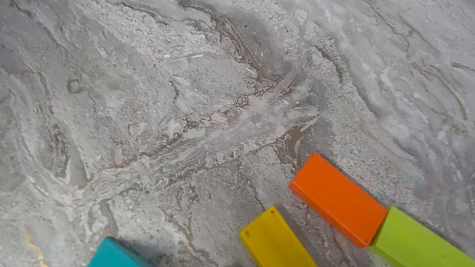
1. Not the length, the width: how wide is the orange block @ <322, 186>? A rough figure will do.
0.03m.
